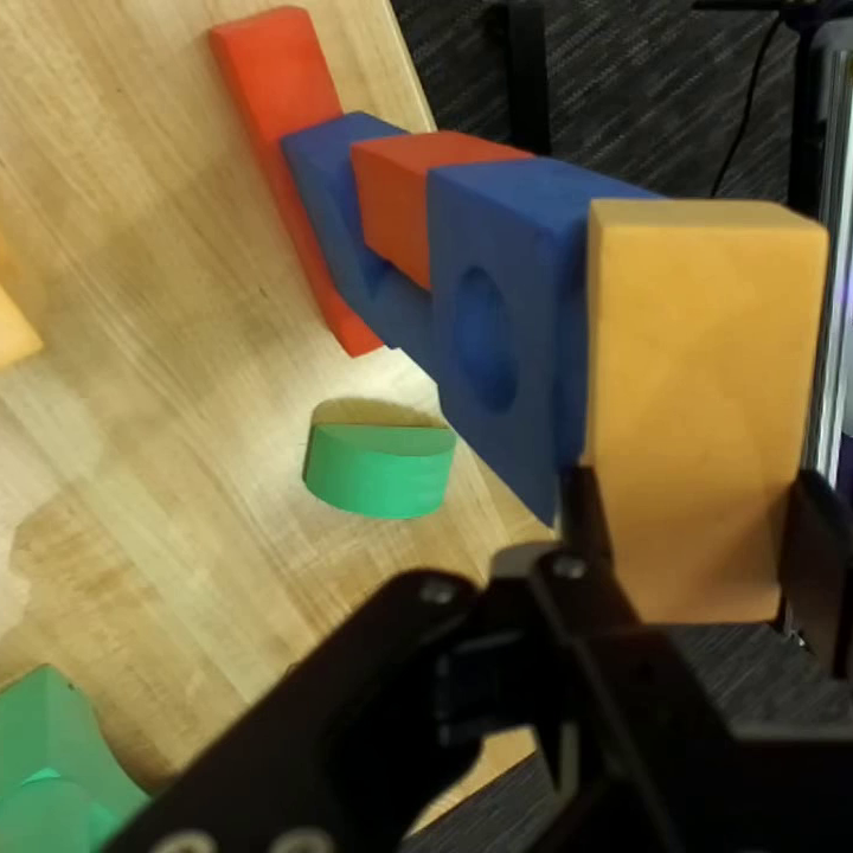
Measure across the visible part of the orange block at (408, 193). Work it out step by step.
True span ≈ 5.0 cm
Edge pixels: (368, 246), (456, 132)
Span in the image = √((456 - 368)² + (246 - 132)²) = 144 px
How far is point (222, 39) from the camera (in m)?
0.349
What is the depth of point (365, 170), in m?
0.290
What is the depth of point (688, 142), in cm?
166.5
